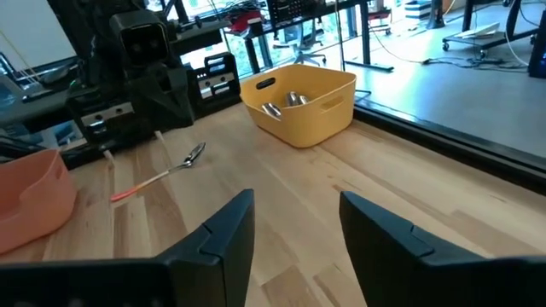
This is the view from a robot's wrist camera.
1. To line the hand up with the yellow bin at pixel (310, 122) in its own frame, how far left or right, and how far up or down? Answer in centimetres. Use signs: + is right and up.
[+3.6, -4.4]
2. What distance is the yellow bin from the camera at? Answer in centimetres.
40.5
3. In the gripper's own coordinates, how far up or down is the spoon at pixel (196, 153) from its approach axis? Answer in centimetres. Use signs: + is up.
-11.3
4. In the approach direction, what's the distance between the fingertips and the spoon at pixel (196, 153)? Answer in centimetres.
35.6
